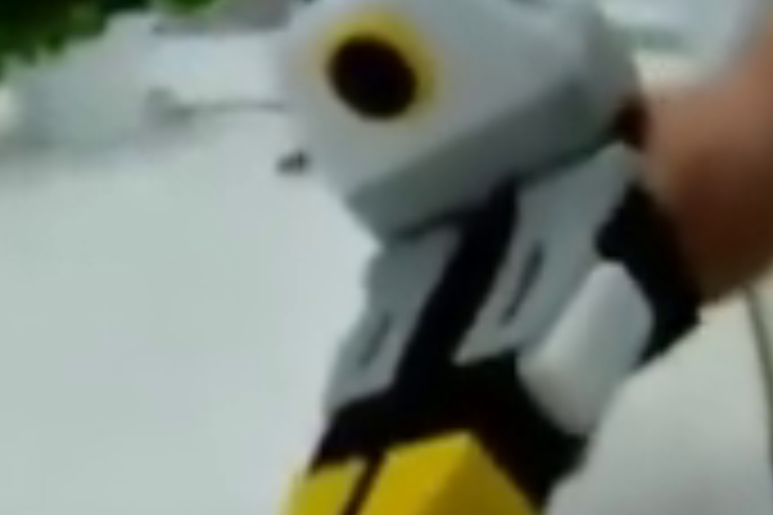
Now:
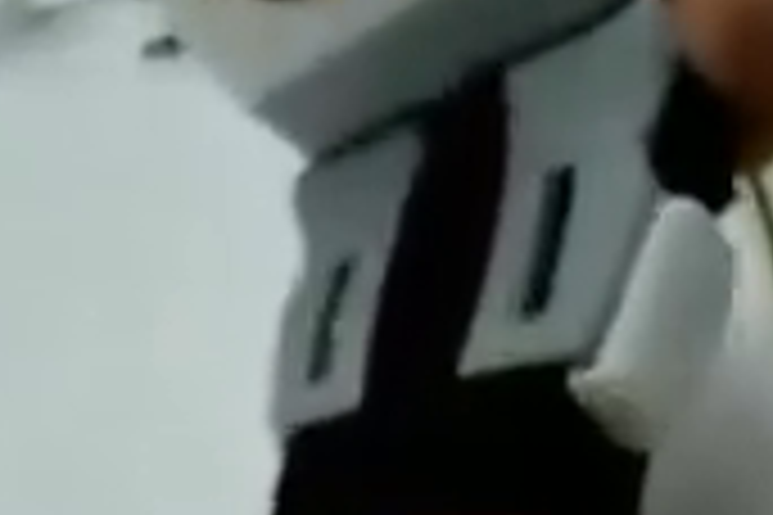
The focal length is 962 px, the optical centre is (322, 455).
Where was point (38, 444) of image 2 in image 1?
[194, 470]
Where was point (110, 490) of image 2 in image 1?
[250, 508]
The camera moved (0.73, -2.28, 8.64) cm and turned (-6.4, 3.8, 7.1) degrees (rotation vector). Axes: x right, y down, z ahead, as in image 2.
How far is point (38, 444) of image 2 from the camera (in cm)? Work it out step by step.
In image 1: (194, 470)
Lens distortion: too large to triangulate
Estimated depth ≈ 25.4 cm
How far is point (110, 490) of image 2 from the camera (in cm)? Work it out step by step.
In image 1: (250, 508)
Lens distortion: small
Corrected for the turn = (250, 508) rotated by (6.4, -3.8, -7.1) degrees = (186, 413)
Parallax in y = 413 - 490 = -77 px
Pixels from centre = 413 - 455 = -42 px
Depth = (focal length × move down - pixels from centre × move ahead) / parallax = (962 × (-2.28) - (-42) × 8.64) / (-77) = (-2193.36 - (-362.88)) / (-77) = -1830.48 / (-77) = 23.8 cm
